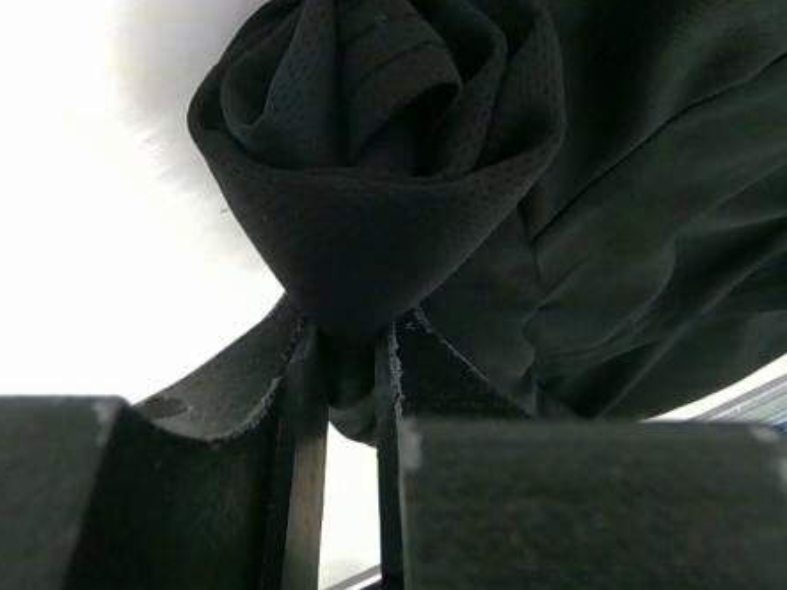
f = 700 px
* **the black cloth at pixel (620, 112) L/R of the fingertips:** right
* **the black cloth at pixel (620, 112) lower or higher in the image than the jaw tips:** higher
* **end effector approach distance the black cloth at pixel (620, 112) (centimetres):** 2.1
